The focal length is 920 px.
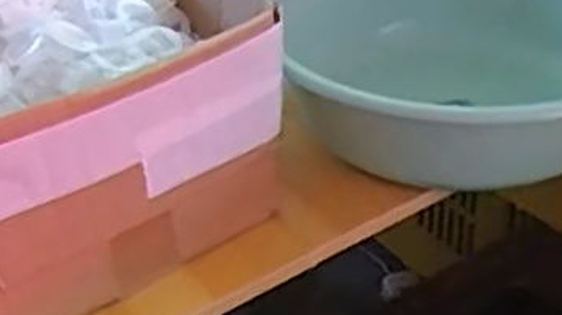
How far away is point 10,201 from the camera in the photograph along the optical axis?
0.476 meters

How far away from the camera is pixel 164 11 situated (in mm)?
621

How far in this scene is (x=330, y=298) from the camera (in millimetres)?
1244

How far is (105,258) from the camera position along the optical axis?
531 mm

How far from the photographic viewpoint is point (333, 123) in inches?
25.60

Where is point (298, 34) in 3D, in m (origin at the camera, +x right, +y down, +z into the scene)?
(0.014, -0.103, 0.759)

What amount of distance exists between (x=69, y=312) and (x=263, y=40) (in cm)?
19.7

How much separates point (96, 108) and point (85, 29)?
0.388ft

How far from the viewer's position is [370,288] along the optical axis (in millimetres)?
1276

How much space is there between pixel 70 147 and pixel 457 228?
78.8cm

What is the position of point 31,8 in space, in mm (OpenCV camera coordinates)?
(-159, -95, 579)

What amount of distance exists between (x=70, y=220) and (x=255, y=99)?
0.129 metres

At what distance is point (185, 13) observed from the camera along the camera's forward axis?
645 millimetres

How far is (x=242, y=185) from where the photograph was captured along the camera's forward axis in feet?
1.899

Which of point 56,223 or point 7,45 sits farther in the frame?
point 7,45

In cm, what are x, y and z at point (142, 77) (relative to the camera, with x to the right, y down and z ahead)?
(-7.4, -4.3, 48.5)

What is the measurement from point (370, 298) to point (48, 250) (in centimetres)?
81.9

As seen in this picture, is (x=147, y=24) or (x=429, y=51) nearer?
(x=147, y=24)

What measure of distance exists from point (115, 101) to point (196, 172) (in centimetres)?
8.2

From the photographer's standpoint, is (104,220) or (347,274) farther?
(347,274)

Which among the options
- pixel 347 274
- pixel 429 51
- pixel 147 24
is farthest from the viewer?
pixel 347 274

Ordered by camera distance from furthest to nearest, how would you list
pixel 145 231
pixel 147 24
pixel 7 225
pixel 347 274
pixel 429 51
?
1. pixel 347 274
2. pixel 429 51
3. pixel 147 24
4. pixel 145 231
5. pixel 7 225

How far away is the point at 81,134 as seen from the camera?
0.477 metres
